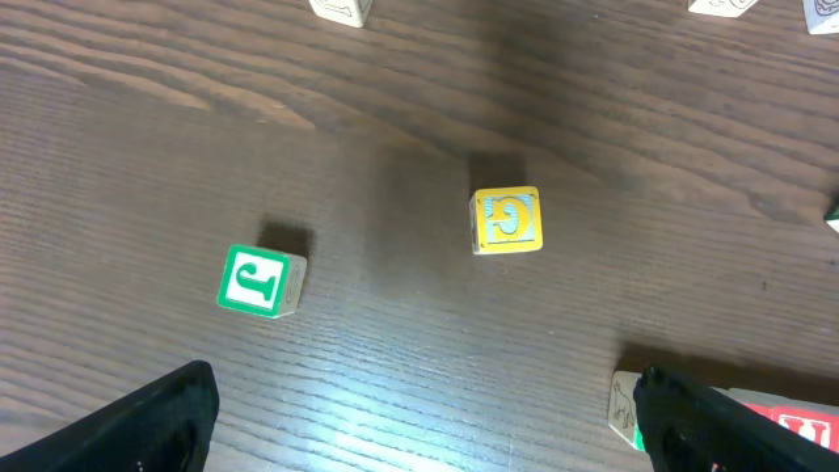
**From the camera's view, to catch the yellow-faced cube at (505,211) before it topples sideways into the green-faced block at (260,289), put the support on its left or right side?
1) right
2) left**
2

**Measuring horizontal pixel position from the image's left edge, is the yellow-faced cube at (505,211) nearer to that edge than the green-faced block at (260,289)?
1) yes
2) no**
2

